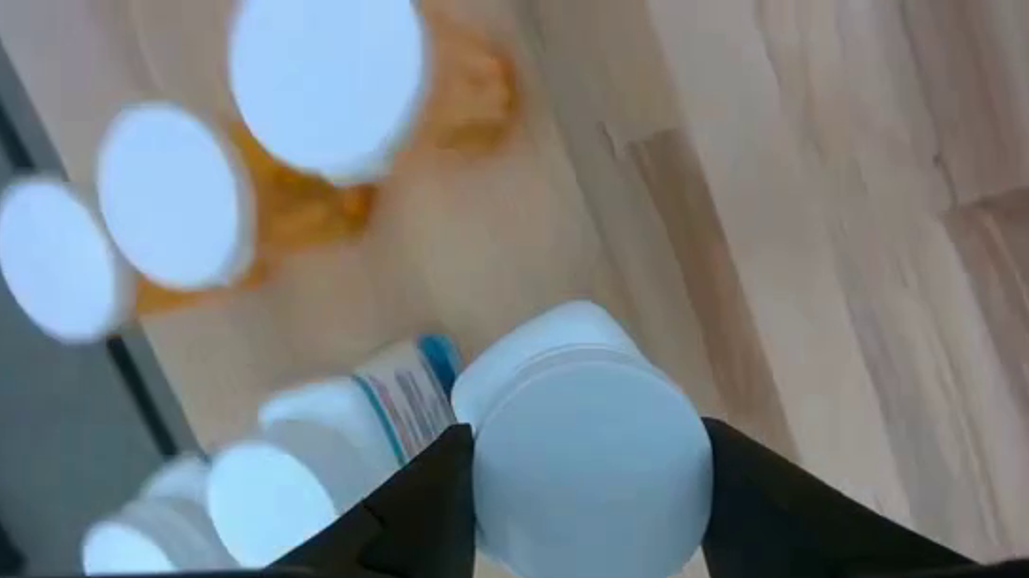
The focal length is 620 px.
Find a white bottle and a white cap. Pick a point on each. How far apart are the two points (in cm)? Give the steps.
White bottle: at (349, 425), depth ≈ 15.5 cm
White cap: at (71, 281), depth ≈ 17.1 cm
Offset across the image ≈ 9.2 cm
Depth offset = 17.1 - 15.5 = 1.6 cm
Straight-line distance = √(offset across the image² + depth offset²) = √(9.2² + 1.6²) = 9.3 cm
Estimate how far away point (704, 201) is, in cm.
31.1
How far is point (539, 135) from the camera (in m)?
0.183
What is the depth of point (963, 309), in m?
0.286
